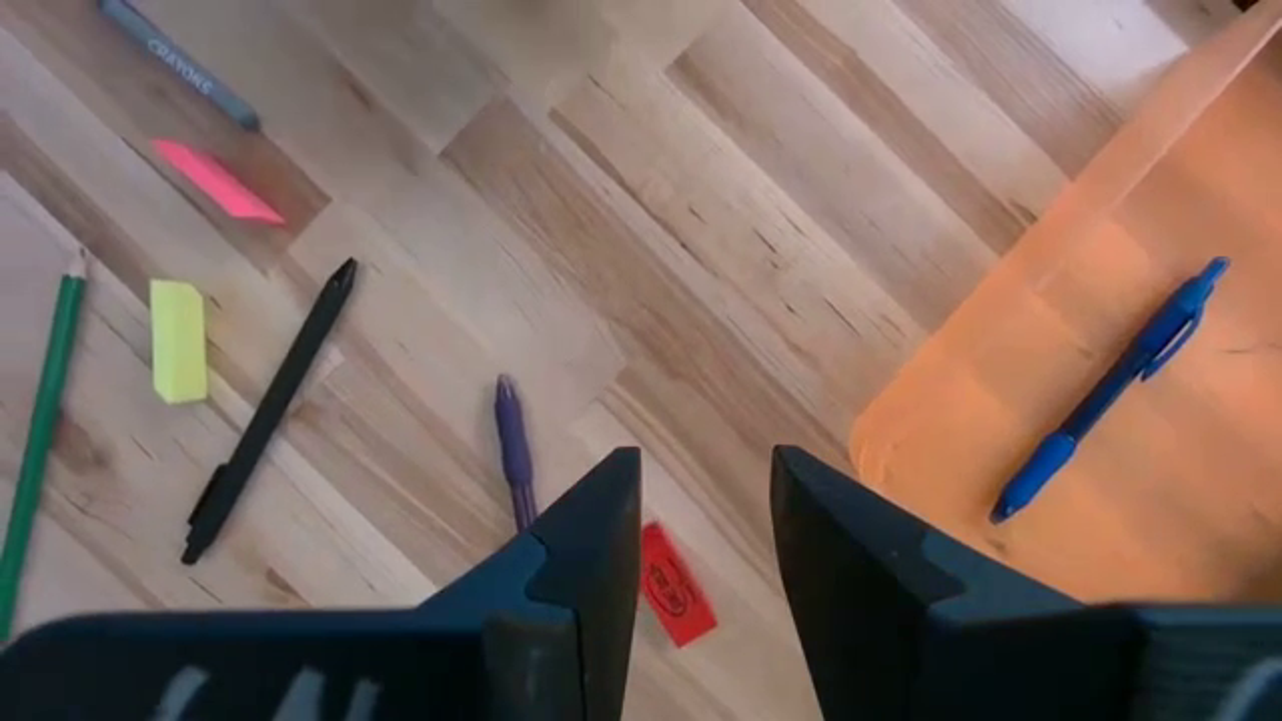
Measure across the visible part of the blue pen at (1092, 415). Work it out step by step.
True span ≈ 14.2 cm
Edge pixels: (1002, 519), (1226, 263)
Span in pixels = sqrt((1226 - 1002)^2 + (519 - 263)^2) = 340 px
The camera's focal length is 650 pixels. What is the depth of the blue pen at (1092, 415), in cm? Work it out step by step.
Distance = focal length * true span / span in pixels = 650 * 14.2 / 340 = 27.1 cm
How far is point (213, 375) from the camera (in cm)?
27.3
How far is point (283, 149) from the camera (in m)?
0.271
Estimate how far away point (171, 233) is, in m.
0.271
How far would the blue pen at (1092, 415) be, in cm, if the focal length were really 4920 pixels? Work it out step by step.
Distance = focal length * true span / span in pixels = 4920 * 14.2 / 340 = 205.5 cm
